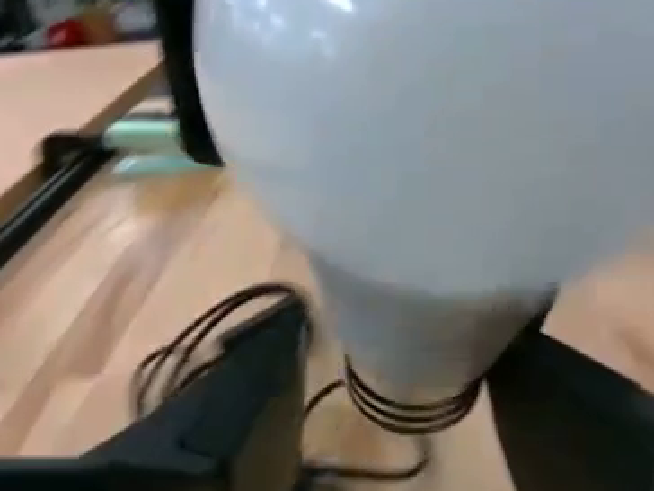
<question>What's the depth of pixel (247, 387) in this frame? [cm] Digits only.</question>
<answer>7.4</answer>
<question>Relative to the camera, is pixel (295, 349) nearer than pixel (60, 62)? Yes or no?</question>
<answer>yes</answer>
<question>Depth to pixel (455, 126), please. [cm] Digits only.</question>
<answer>5.8</answer>
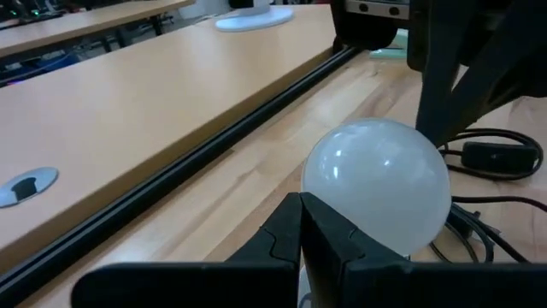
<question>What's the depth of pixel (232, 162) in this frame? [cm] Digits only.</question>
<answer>35.4</answer>
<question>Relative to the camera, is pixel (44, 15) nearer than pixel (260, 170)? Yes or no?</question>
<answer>no</answer>
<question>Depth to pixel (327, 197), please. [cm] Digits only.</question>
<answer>10.4</answer>
